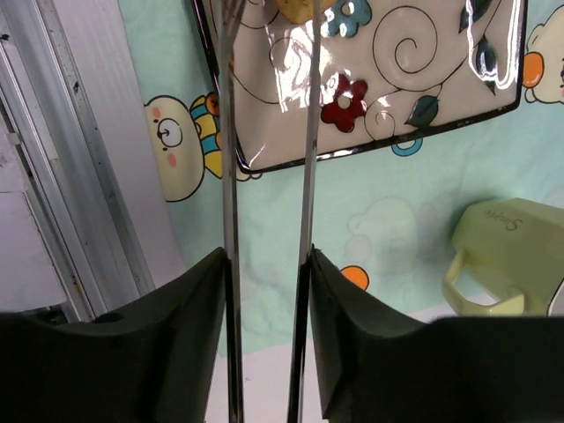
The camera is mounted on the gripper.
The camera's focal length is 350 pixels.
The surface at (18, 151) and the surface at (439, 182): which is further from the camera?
the surface at (439, 182)
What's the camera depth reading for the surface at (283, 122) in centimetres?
roughly 24 cm
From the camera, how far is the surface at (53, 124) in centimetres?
roughly 23 cm
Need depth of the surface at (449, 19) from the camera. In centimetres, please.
roughly 23 cm
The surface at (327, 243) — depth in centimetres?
roughly 28 cm
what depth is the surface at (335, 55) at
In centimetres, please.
roughly 23 cm
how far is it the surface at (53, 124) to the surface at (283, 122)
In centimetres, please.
roughly 15 cm
